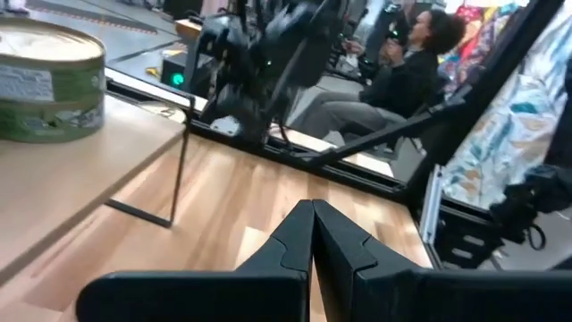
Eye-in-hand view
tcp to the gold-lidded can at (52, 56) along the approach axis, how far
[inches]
~4.3 inches
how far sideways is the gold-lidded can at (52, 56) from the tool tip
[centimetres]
Left 16.9 centimetres
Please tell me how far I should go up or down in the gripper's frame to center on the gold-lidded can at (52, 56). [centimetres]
Up 5.7 centimetres
